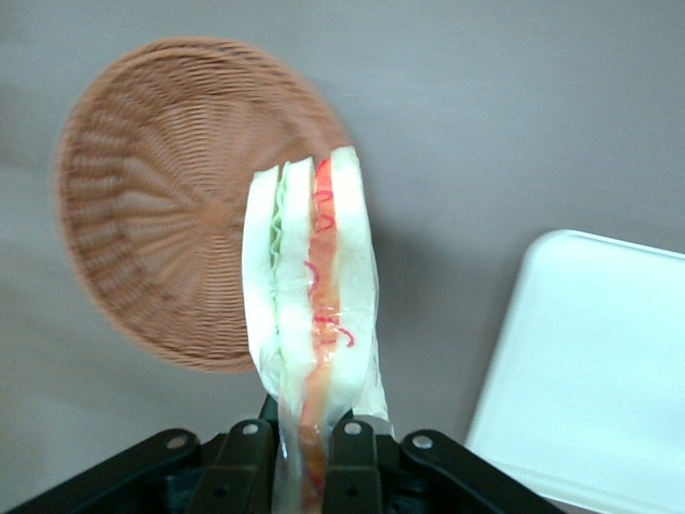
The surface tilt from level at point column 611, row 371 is 0 deg.
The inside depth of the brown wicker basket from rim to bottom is 4 cm.
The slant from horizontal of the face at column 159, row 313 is 52 deg.
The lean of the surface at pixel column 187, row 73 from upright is 29 deg.
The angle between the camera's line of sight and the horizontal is 75 deg.
